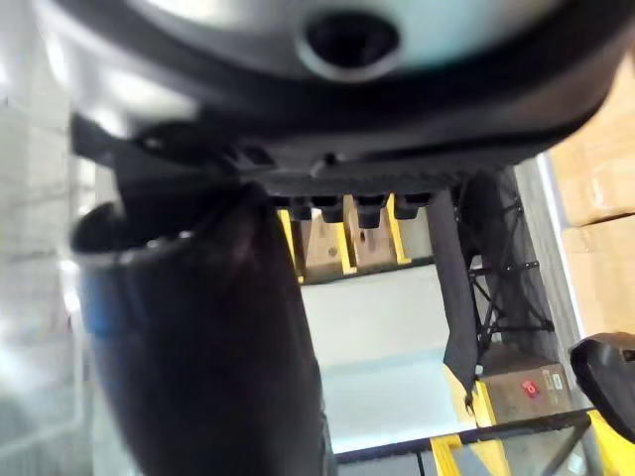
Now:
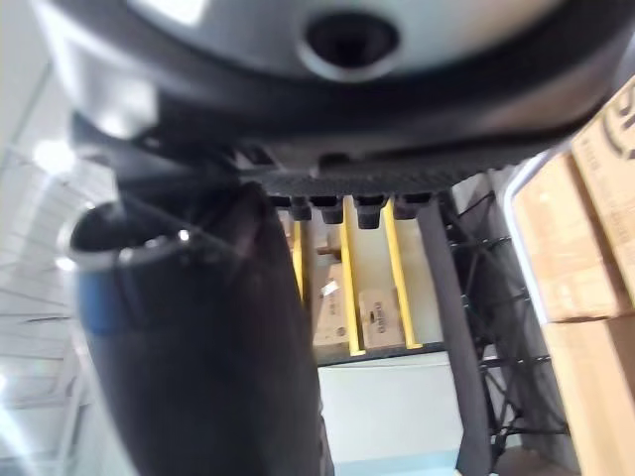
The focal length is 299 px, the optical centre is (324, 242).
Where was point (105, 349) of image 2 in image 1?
on the gripper
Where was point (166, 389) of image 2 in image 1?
on the gripper
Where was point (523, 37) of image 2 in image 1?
on the gripper
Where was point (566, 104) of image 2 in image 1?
on the gripper
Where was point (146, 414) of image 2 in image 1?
on the gripper
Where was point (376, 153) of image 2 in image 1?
on the gripper
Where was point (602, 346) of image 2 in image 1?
out of view
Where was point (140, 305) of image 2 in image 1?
on the gripper
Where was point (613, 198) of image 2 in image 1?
out of view
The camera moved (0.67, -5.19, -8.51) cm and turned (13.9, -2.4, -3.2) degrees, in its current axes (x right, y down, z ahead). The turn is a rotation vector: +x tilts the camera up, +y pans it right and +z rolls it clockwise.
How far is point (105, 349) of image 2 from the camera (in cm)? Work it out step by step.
Match in image 1: it moves with the camera, so can't triangulate
Estimated depth ≈ 4.8 cm
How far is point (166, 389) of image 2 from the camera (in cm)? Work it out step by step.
Match in image 1: it moves with the camera, so can't triangulate
Estimated depth ≈ 5.2 cm
